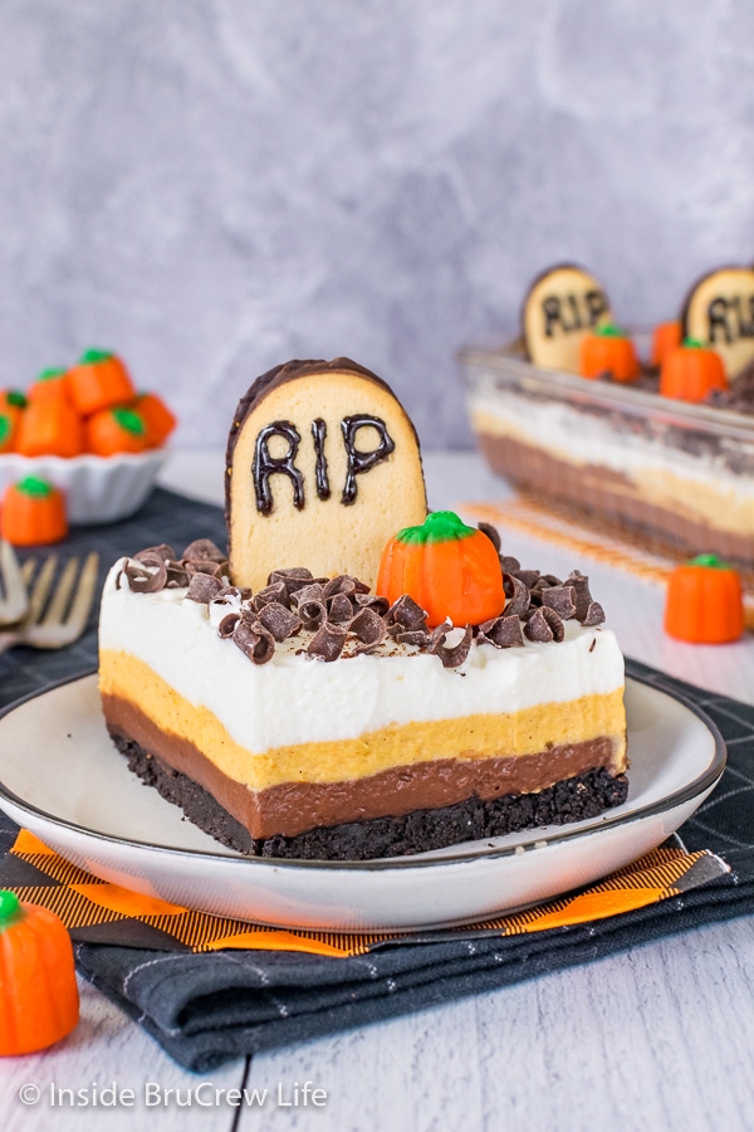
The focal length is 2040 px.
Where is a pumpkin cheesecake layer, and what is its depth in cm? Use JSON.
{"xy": [353, 715], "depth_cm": 38.1}
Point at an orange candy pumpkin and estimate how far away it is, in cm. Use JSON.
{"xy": [444, 571], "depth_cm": 39.3}
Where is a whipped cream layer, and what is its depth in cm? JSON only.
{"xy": [348, 679], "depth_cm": 37.9}
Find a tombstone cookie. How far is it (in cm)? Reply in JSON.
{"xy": [318, 473], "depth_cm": 42.3}
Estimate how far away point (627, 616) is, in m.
0.565
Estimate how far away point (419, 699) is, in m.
0.384
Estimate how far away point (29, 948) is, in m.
0.338
